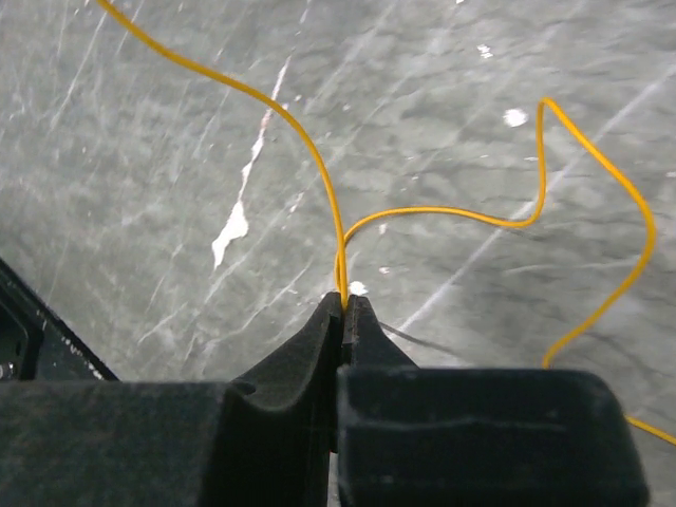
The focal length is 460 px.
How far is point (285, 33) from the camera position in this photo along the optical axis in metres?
0.228

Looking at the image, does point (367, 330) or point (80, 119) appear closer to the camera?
point (367, 330)

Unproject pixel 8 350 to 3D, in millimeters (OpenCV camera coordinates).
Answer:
(-243, 72, 353)

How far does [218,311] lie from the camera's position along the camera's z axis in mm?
251

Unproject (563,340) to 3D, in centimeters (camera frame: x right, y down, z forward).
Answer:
(8.0, 3.1, 15.8)

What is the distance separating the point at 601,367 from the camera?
0.151m

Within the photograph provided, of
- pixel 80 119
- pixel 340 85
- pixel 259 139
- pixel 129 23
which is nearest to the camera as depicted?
pixel 340 85

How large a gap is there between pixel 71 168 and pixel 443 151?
274 mm

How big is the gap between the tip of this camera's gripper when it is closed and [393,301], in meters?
0.049

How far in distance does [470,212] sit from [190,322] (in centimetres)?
16.9

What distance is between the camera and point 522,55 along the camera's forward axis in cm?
16.6

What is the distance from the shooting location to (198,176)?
0.854 ft

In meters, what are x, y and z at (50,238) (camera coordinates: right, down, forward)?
(-0.210, -0.011, 0.346)

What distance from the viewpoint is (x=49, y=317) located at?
0.347 meters

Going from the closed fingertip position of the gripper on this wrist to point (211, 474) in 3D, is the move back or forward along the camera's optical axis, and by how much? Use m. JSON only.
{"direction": "back", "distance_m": 0.116}

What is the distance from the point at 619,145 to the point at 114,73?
0.297 metres

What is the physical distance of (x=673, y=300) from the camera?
0.459ft

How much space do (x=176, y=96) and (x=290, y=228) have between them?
116mm

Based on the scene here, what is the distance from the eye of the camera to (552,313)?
160 mm

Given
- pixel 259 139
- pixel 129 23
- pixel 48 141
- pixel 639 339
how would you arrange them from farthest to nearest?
pixel 48 141, pixel 129 23, pixel 259 139, pixel 639 339

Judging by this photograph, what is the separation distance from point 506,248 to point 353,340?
9.2 centimetres

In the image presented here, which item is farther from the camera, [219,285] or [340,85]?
[219,285]

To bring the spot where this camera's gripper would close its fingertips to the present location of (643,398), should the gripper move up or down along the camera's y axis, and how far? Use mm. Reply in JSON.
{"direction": "down", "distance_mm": 30}

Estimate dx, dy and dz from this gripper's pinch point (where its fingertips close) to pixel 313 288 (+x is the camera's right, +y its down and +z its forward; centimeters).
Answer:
(-1.5, -0.1, 6.8)

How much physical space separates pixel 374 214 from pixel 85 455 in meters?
0.174

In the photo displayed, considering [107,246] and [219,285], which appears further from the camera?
[107,246]

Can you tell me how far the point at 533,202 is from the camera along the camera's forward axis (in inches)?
6.44
